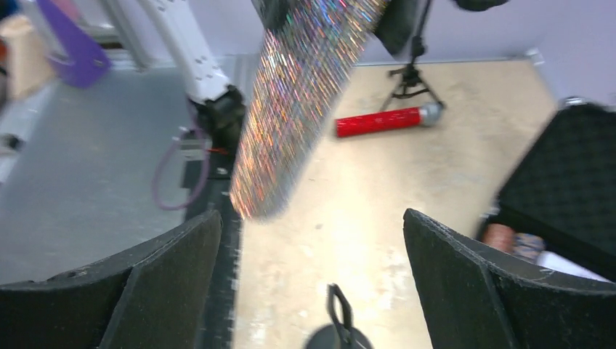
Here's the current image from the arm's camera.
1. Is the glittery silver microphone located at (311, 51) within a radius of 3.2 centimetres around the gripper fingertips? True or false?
False
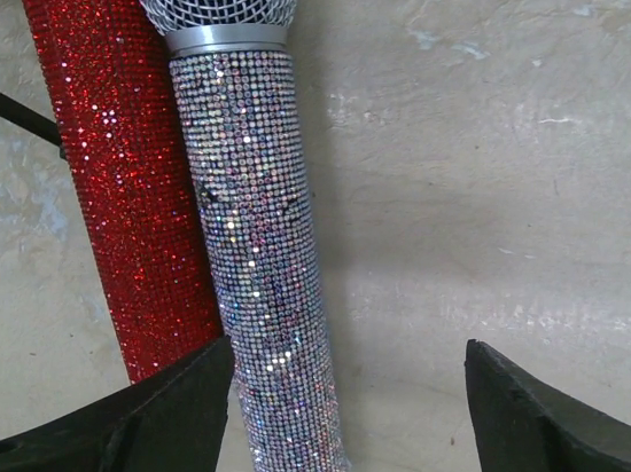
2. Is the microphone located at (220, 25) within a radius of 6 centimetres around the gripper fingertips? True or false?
False
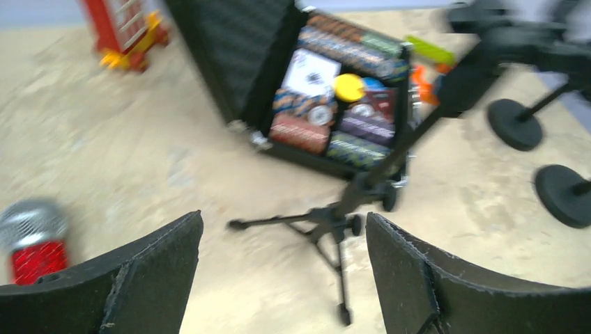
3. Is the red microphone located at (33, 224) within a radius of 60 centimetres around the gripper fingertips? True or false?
True
